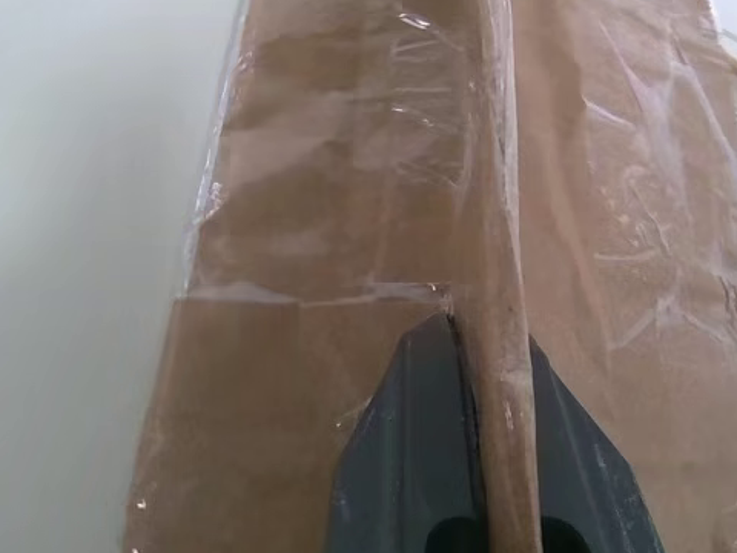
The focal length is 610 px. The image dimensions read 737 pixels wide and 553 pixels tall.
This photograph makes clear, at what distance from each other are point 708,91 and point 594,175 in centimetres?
5.5

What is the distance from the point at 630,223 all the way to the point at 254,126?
0.078 meters

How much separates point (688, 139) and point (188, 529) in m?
0.130

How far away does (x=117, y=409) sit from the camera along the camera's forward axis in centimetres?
9.5

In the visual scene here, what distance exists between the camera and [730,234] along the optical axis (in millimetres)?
125

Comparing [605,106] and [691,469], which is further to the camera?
[605,106]

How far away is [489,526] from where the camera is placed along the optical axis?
0.061 metres

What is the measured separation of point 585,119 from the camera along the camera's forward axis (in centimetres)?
12.6

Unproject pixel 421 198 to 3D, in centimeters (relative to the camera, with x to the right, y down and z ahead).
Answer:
(1.0, -1.5, 11.7)

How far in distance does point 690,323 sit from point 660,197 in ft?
0.093

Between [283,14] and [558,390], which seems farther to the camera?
[283,14]

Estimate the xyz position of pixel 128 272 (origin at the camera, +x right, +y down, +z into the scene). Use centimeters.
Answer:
(-4.2, -0.1, 10.7)

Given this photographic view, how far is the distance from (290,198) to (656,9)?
0.365ft

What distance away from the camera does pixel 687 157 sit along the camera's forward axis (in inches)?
5.22

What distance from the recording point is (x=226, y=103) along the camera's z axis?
12.7cm

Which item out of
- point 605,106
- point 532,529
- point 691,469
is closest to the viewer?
point 532,529

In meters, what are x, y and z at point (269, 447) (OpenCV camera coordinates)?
(-0.015, 0.026, 0.093)

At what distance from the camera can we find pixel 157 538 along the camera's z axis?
86 mm

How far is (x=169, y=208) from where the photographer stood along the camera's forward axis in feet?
0.377

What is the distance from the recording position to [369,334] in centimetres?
10.4

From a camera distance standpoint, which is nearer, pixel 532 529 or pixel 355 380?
pixel 532 529

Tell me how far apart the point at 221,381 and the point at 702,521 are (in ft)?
0.267

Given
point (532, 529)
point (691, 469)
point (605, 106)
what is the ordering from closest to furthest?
point (532, 529) → point (691, 469) → point (605, 106)
